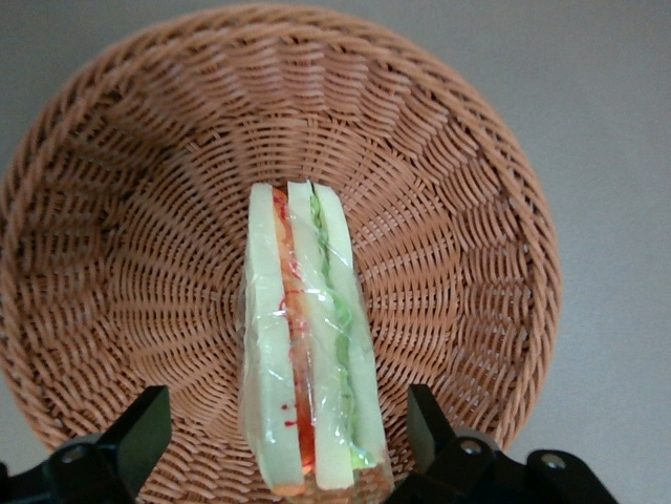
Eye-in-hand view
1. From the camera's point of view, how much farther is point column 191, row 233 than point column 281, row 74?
About 1.4 inches
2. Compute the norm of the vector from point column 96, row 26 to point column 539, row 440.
About 15.1 inches
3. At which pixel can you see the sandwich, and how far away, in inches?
column 306, row 347, 6.1 inches
